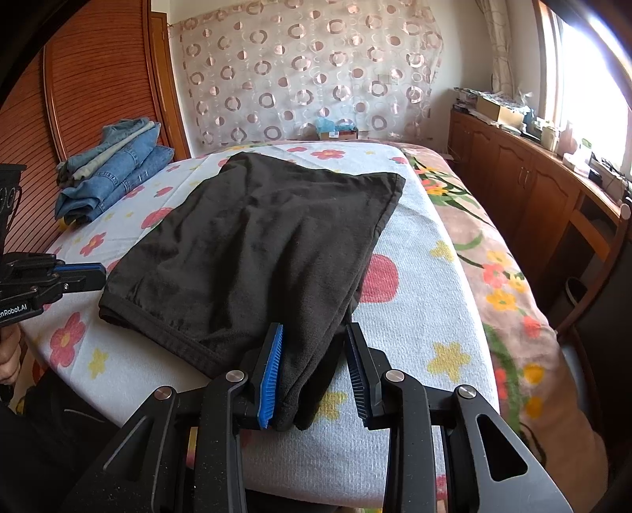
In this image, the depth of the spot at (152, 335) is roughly thirteen centimetres.
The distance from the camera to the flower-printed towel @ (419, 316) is fourteen centimetres.
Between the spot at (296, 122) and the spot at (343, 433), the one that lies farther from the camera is the spot at (296, 122).
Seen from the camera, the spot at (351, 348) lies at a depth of ten centimetres.
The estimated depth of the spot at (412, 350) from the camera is twelve centimetres.
